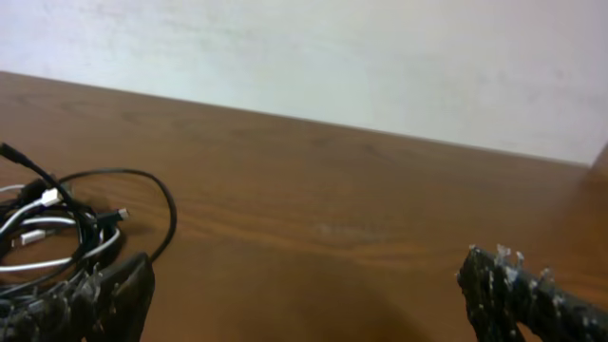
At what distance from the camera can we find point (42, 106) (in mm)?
515

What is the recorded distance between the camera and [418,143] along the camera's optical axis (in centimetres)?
59.0

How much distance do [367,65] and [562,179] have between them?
406 mm

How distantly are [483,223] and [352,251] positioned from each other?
0.647 feet

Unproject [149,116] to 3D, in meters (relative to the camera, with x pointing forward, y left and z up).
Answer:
(0.537, 0.265, 0.093)

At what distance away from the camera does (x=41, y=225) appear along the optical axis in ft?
0.968

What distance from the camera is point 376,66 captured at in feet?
1.817

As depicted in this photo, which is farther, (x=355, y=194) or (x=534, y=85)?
(x=534, y=85)

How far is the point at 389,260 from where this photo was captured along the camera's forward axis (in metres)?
0.327

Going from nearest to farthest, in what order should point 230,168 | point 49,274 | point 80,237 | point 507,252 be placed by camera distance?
point 49,274 < point 80,237 < point 507,252 < point 230,168

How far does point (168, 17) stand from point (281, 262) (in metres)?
0.485

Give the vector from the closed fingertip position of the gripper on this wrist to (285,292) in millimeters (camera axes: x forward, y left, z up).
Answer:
(183, 14, -76)

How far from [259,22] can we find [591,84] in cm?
59.0

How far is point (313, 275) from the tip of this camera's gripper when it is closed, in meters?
0.214

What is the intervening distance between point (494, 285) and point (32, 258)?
13.81 inches

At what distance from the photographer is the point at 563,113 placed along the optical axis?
1.857ft

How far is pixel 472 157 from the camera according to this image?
0.573 m

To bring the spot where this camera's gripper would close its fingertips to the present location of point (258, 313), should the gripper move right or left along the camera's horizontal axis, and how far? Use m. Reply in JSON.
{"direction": "left", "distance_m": 0.035}

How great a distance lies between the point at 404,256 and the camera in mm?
333

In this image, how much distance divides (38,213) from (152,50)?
398mm

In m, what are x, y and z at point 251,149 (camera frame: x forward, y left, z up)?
(0.487, 0.079, 0.032)

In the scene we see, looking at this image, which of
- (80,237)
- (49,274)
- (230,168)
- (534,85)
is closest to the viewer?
(49,274)

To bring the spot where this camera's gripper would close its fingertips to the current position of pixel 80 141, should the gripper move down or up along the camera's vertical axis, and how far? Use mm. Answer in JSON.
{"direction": "up", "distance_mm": 76}

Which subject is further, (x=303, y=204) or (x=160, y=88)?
(x=160, y=88)

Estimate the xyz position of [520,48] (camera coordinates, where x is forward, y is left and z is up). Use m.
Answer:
(0.519, -0.372, 0.205)

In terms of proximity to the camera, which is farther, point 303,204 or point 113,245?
point 303,204

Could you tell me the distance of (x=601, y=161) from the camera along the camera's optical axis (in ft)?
1.965
